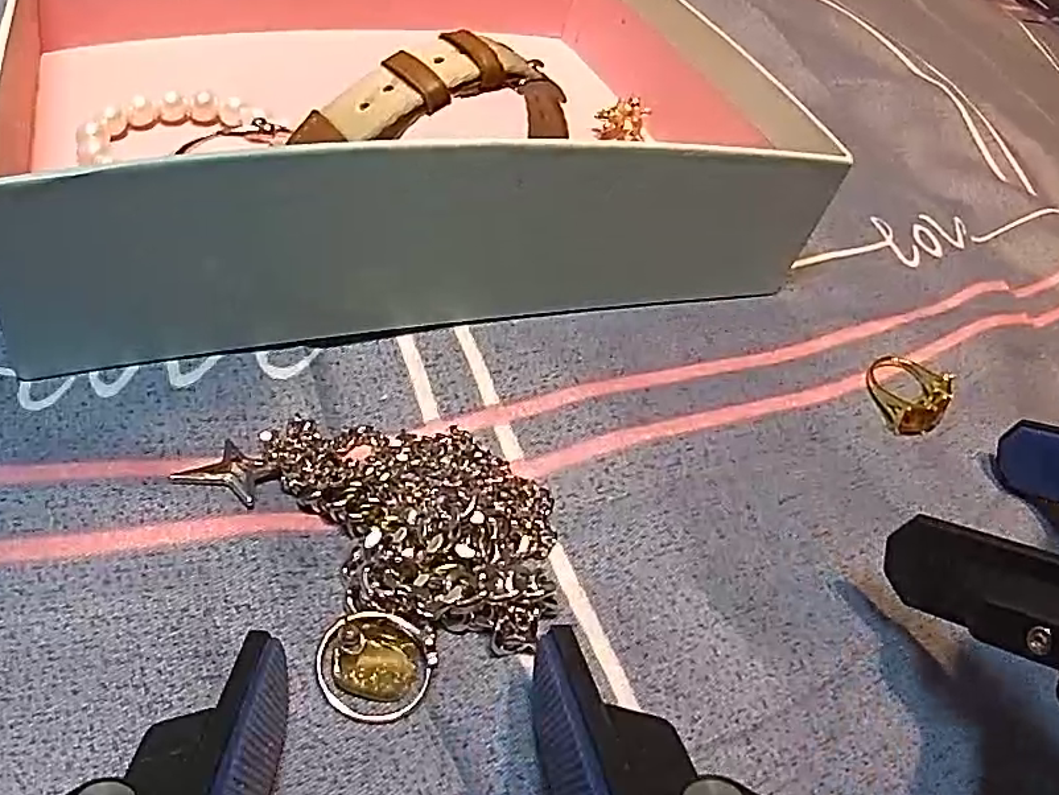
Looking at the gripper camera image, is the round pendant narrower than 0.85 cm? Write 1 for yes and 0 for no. 0
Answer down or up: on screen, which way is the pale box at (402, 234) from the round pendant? Up.
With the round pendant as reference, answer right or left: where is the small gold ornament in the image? Right.
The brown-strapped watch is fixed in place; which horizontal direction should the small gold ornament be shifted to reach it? Left.
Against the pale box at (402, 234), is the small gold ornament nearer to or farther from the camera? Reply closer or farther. Farther.
